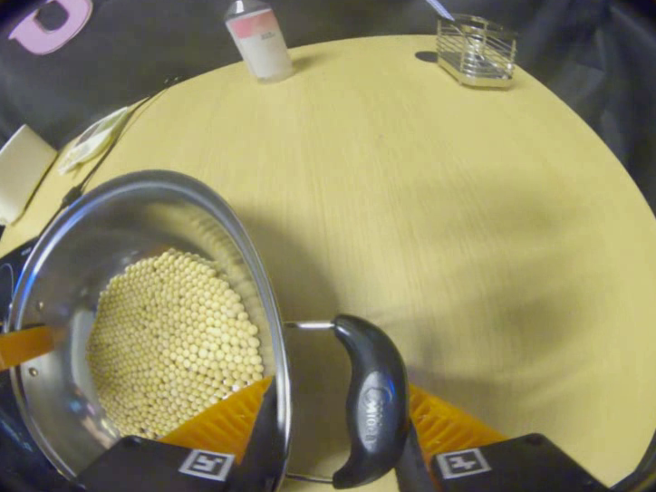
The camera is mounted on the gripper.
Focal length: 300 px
[INFO] farther object (pixel x=421, y=381 | pixel x=524, y=141): pixel x=524, y=141
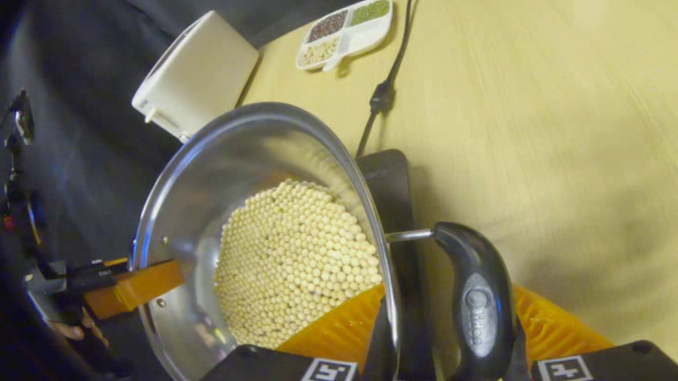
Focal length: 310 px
[INFO] farther object (pixel x=353, y=136 | pixel x=524, y=71): pixel x=353, y=136
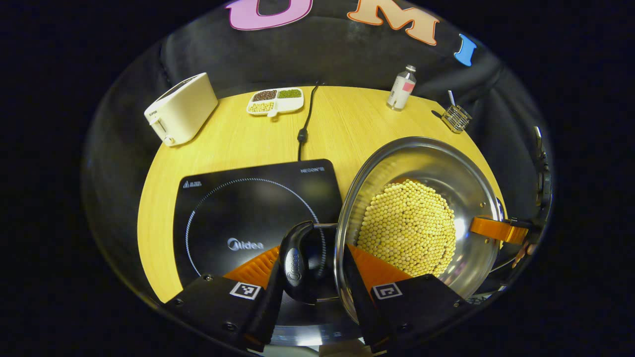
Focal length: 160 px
[INFO] farther object (pixel x=430, y=80 | pixel x=340, y=207): pixel x=430, y=80
